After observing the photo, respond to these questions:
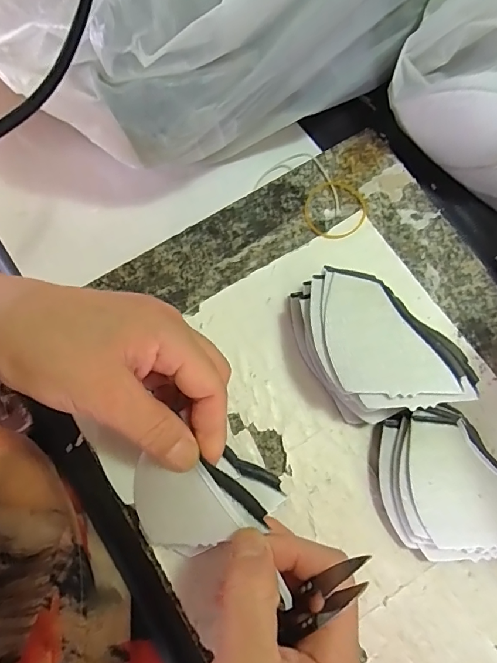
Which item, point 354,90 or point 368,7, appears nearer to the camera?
point 368,7

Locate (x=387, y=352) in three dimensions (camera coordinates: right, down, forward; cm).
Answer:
(8.0, 1.2, 25.3)

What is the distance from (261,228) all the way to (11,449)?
0.831 feet

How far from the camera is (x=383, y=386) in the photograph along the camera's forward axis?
0.250 metres

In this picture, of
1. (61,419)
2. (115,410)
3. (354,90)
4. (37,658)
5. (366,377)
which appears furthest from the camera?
(61,419)

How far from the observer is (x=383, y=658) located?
0.258m

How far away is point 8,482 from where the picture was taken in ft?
1.028

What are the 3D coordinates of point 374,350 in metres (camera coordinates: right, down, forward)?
(0.073, 0.011, 0.253)

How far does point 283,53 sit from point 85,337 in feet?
0.740

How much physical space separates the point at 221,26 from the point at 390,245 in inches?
6.99

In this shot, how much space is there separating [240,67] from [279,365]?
195 millimetres

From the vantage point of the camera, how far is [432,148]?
322 millimetres

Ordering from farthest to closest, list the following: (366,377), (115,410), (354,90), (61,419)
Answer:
(61,419), (354,90), (366,377), (115,410)

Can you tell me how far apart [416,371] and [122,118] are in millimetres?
231

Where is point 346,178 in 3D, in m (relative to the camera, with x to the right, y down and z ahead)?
(0.074, -0.115, 0.330)

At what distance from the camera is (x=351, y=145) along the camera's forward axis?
337mm

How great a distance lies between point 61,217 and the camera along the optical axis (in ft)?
1.138

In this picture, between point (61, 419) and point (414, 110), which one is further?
point (61, 419)

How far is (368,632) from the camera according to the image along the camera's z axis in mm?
261

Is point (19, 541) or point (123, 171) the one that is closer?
point (19, 541)

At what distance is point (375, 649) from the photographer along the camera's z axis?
259 mm

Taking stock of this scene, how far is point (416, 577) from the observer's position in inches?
10.59

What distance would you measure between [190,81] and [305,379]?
20.3 cm
